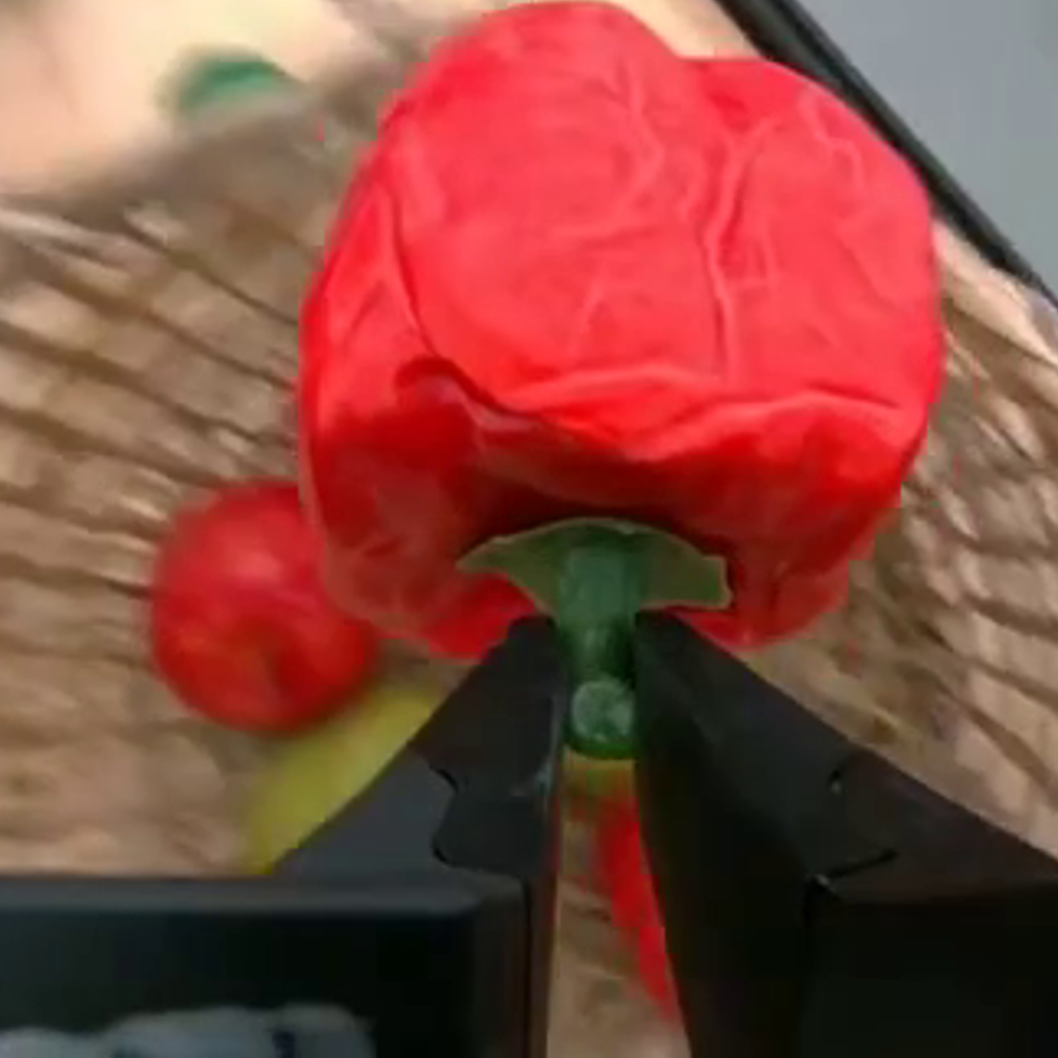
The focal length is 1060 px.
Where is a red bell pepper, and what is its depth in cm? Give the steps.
Pixel: (623, 316)
Opposite edges: (328, 237), (899, 484)
Apparent span = √((899 − 328)² + (484 − 237)²) = 622 px
Physical span ≈ 6.1 cm
Distance from the camera = focal length × physical span ÷ apparent span = 1060 × 6.1 ÷ 622 = 10.4 cm
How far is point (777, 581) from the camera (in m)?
0.111
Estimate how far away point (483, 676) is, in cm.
8.8
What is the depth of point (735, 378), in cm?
9.5
